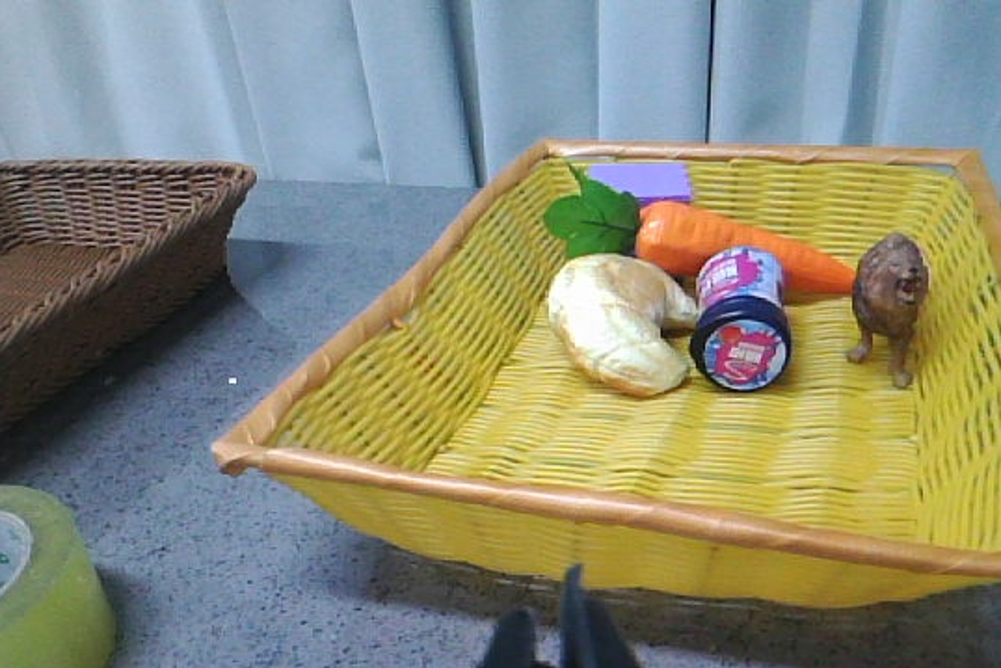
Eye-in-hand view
**Question:** Edge to edge, how wide is the small jar?
**Answer:** 4.1 cm

**Question:** The carrot seen at (680,237) from the brown wicker basket seen at (67,233), distance?
**Answer:** ~46.9 cm

**Question:** Tell me the distance between the camera and the yellow basket seen at (443,427).
**Answer:** Maybe 44.3 cm.

**Question:** i need the depth for the carrot
**Answer:** Estimated at 51.0 cm.

